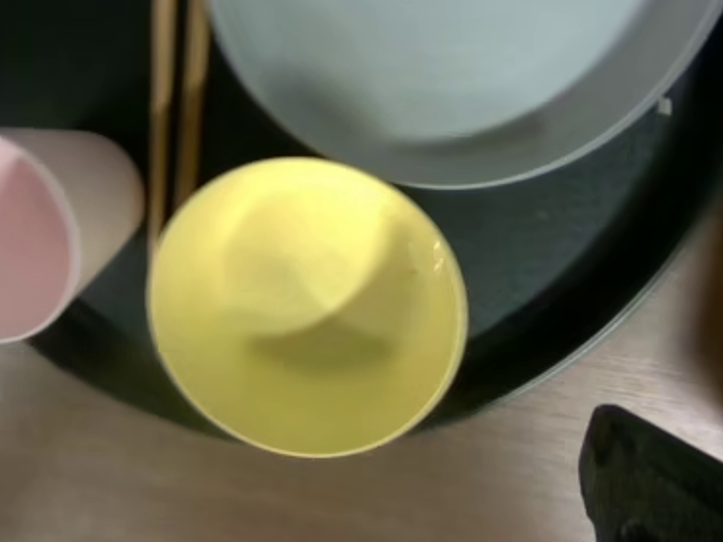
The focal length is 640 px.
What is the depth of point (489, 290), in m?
0.270
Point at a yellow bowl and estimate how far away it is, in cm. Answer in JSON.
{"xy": [307, 292], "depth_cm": 28.3}
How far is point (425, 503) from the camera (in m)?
0.301
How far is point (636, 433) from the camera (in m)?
0.082
